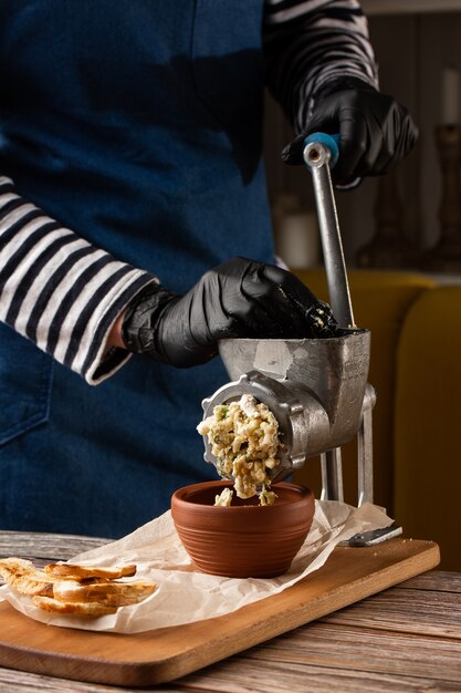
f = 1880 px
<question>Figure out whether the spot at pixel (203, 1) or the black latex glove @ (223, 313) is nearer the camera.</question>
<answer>black latex glove @ (223, 313)</answer>
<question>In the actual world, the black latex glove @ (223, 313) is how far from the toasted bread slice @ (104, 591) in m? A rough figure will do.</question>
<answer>0.3</answer>
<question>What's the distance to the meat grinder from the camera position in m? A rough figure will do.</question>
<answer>1.5</answer>
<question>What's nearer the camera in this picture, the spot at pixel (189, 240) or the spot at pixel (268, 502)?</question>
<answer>spot at pixel (268, 502)</answer>
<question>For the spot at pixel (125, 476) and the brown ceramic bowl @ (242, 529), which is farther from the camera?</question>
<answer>spot at pixel (125, 476)</answer>
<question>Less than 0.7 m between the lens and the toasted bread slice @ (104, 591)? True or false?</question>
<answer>False.</answer>
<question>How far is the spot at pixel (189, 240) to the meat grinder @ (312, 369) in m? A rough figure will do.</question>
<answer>0.5</answer>
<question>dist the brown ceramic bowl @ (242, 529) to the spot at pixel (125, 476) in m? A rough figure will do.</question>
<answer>0.4</answer>
